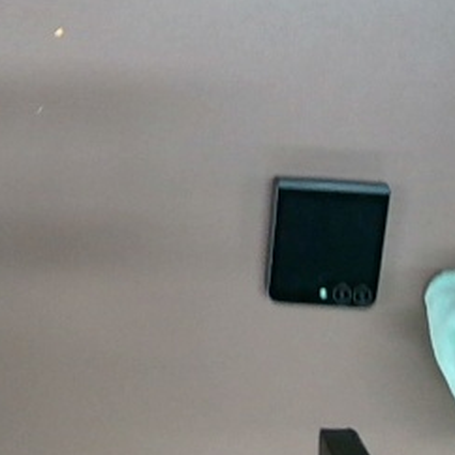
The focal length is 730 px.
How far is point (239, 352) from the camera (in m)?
0.497
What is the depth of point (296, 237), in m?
0.470
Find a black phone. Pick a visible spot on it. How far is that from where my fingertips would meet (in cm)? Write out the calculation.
Where the fingertips would meet: pixel (105, 444), depth ~ 16.4 cm
Black phone: pixel (329, 222), depth ~ 46.6 cm
Ahead = object depth - fingertip depth = 46.6 - 16.4 = 30.2 cm
Right of the fingertips ~ 12.4 cm
Down from the fingertips ~ -3.2 cm
Distance = sqrt(ahead**2 + right**2 + down**2) = sqrt(30.2**2 + 12.4**2 + (-3.2)**2) = 32.8 cm
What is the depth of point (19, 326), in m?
0.500
